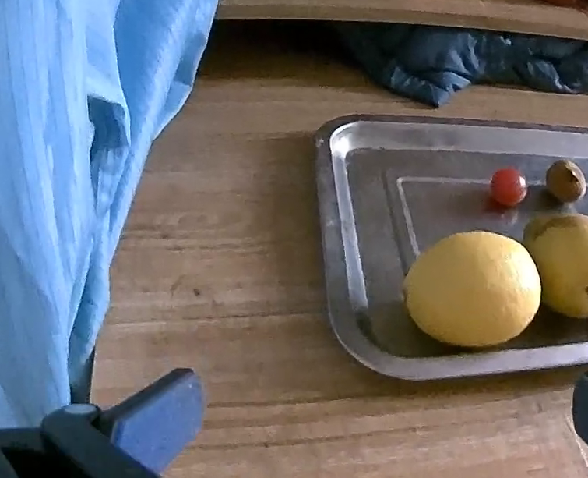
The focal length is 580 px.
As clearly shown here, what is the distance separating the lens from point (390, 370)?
0.25 metres

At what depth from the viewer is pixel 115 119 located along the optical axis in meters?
0.26

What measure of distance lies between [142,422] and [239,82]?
0.38 m

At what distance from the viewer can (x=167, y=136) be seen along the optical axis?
39.1cm

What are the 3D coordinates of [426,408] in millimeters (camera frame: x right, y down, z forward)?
(58, 77, 248)

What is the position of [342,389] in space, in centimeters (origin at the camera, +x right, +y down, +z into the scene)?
(2.1, 6.8, 25.5)

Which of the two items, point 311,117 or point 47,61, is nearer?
point 47,61

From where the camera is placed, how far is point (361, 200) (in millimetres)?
347

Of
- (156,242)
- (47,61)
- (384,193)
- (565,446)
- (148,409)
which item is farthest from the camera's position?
(384,193)

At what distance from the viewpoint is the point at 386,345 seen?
10.70 inches

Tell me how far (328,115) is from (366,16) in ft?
0.27

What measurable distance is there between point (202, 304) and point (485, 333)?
139 mm

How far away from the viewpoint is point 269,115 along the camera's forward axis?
0.41 metres

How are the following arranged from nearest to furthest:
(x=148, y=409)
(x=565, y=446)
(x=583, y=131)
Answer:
(x=148, y=409) < (x=565, y=446) < (x=583, y=131)

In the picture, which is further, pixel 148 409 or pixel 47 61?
pixel 47 61

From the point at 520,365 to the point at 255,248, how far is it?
15.3cm

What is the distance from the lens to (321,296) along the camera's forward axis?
294 millimetres

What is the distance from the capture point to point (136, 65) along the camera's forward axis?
314mm

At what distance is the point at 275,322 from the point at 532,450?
0.14 metres

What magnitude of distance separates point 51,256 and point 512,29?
15.12 inches

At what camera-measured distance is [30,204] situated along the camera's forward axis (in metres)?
0.21

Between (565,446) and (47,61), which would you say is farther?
(565,446)

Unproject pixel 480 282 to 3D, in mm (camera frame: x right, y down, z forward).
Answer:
(81, 19, 242)
